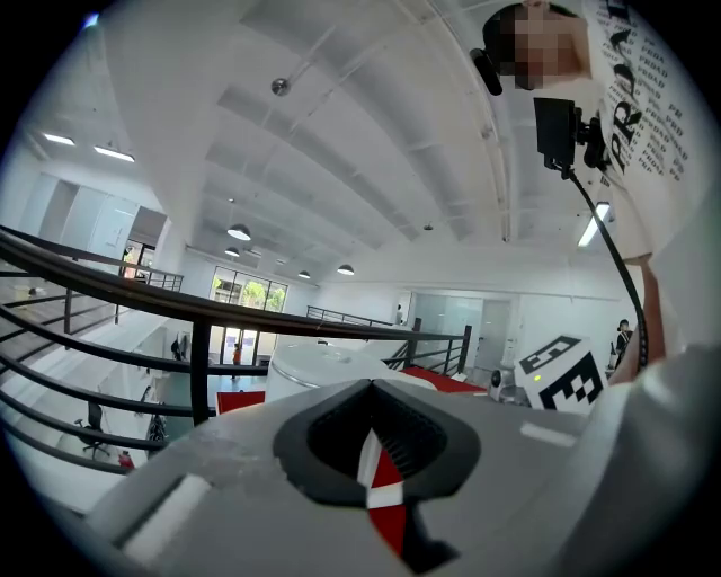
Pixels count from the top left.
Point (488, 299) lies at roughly 4.70 metres from the camera.
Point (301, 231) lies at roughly 4.94 metres from the camera.
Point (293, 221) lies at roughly 4.65 metres from the camera.
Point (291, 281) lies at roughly 6.55 metres from the camera.
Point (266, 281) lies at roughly 6.28 metres from the camera.
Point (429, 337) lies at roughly 1.62 metres from the camera.
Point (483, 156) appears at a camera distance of 1.69 metres.
